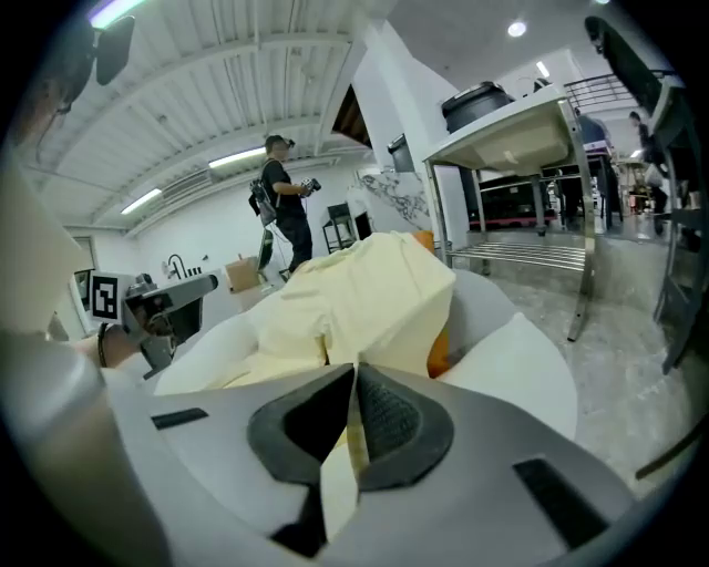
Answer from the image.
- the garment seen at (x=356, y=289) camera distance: 0.36 metres
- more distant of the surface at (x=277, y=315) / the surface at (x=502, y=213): the surface at (x=502, y=213)
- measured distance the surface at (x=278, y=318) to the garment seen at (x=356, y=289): 0.25 metres
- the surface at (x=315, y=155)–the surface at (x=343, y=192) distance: 1.22 metres
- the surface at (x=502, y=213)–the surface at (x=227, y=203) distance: 5.04 metres
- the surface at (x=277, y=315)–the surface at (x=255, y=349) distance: 0.15 metres
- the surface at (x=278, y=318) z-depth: 0.44 metres
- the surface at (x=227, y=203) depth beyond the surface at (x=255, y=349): 2.83 metres
